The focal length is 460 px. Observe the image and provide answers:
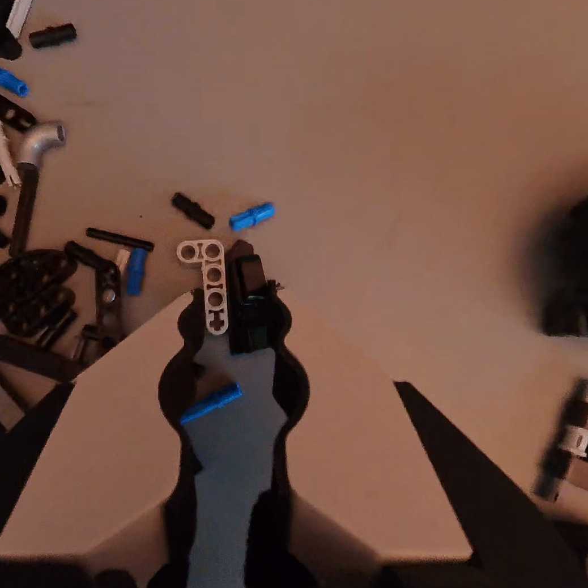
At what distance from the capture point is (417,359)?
0.157 metres

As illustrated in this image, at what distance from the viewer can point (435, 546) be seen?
0.064 m

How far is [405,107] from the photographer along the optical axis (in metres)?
0.171

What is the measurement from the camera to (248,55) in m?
0.171

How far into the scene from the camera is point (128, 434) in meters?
0.076

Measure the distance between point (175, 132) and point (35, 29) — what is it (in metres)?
0.066

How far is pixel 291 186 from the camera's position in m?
0.164

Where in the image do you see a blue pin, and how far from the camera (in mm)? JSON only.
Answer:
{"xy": [211, 403], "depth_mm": 145}

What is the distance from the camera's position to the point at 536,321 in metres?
0.162

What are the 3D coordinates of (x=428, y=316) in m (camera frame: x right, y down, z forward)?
(0.043, 0.009, 0.160)

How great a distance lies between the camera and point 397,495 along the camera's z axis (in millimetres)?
71

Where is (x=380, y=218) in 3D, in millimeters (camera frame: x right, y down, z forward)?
(28, -24, 164)

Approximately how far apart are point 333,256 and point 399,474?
96 millimetres

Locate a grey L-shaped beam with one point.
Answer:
(212,284)
